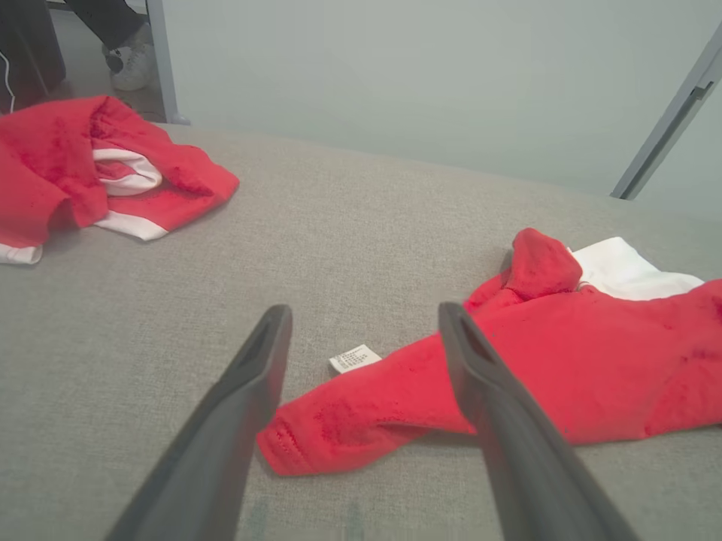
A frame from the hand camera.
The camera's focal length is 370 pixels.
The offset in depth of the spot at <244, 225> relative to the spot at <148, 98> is -1302mm.
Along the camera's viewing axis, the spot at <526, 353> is 226mm out.
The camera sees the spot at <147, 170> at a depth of 315mm.
